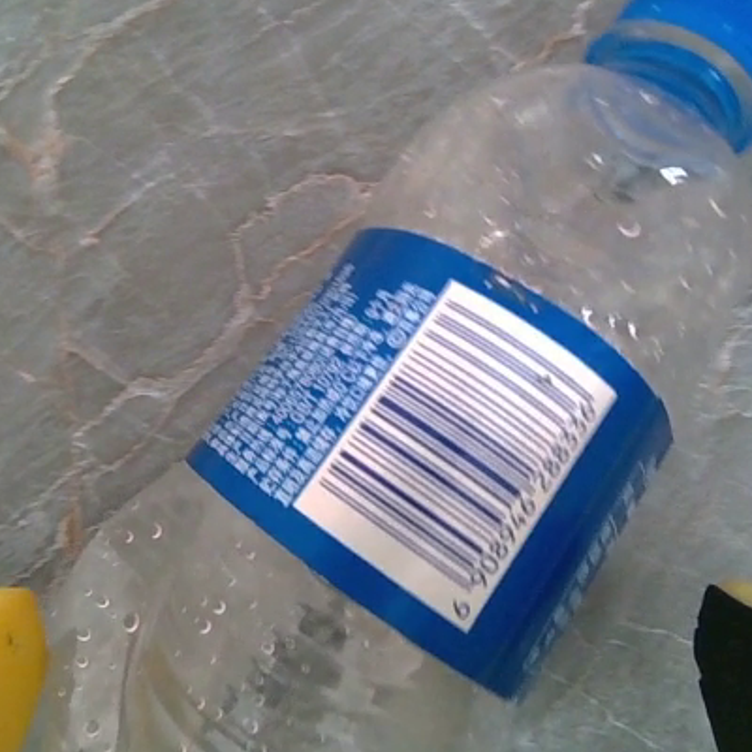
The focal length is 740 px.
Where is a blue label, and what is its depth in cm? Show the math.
Position in the image: (442, 442)
Edges: (344, 591), (547, 299)
Size in pixels = sqrt((547 - 344)^2 + (591 - 299)^2) = 356 px
Physical size ≈ 4.2 cm
Distance from the camera = focal length * physical size / size in pixels = 740 * 4.2 / 356 = 8.7 cm
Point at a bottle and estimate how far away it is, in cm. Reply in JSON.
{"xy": [418, 485], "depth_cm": 8.3}
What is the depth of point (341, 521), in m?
0.083
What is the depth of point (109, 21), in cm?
16.9
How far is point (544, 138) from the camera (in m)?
0.107
